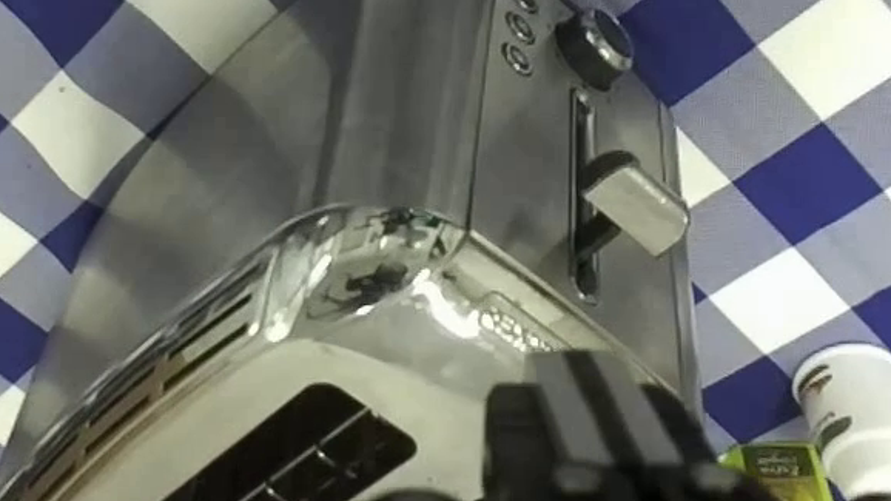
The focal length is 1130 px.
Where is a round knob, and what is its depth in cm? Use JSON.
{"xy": [595, 45], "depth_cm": 35.7}
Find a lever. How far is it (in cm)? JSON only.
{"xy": [638, 207], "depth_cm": 31.3}
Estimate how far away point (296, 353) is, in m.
0.269
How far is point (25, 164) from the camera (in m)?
0.469
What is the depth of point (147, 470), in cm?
30.1
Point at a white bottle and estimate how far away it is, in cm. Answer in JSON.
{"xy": [860, 415], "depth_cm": 46.9}
